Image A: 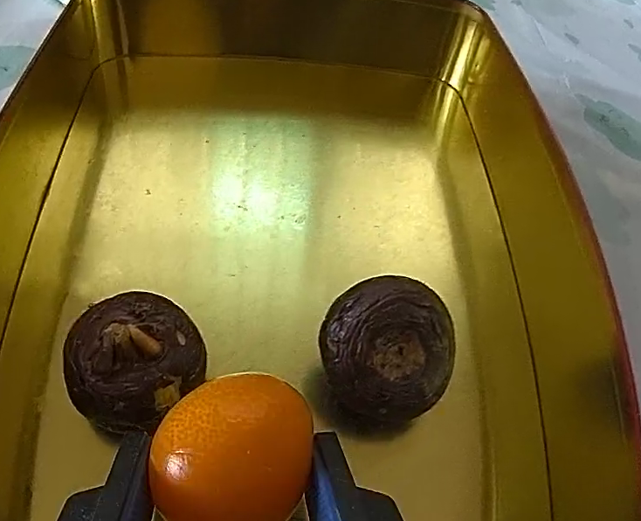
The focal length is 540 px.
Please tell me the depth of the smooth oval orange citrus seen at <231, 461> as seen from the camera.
9.7 cm

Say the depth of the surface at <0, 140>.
14.0 cm

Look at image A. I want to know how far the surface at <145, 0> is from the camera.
20.2 cm

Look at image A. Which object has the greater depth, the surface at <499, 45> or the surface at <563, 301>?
the surface at <499, 45>

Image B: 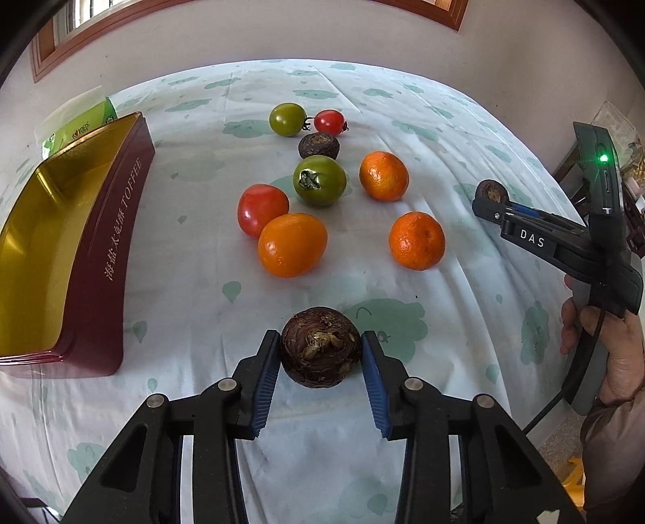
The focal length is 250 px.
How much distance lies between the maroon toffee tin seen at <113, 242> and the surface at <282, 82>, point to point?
35.9 cm

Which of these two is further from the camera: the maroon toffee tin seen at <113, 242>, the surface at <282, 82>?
the surface at <282, 82>

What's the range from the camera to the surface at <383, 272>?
15.6 cm

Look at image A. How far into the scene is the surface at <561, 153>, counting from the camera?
16.2 cm

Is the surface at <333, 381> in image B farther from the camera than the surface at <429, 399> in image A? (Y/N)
N

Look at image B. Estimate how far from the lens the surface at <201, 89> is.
29.3 cm

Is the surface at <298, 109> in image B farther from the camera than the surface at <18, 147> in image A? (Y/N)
Y

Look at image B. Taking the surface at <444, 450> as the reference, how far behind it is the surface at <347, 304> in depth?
9.6 cm

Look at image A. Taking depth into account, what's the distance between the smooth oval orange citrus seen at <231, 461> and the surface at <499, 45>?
18.3 cm

